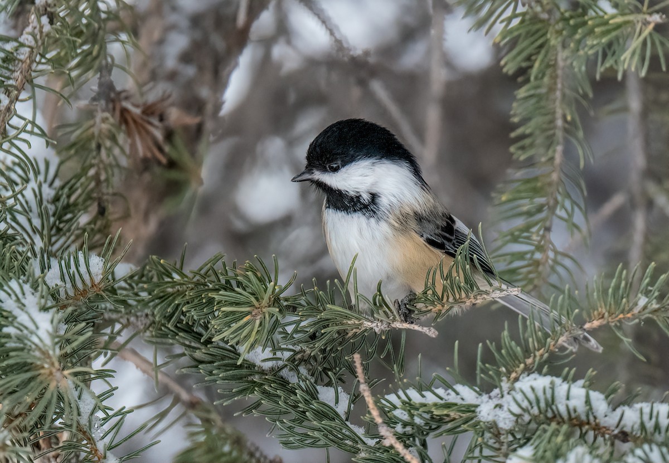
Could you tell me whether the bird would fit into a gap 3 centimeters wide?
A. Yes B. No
B
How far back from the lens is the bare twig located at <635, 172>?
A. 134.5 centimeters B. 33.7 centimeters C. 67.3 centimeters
B
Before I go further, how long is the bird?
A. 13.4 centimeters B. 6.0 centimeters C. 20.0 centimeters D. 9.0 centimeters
A
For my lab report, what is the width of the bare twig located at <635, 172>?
0.7 centimeters
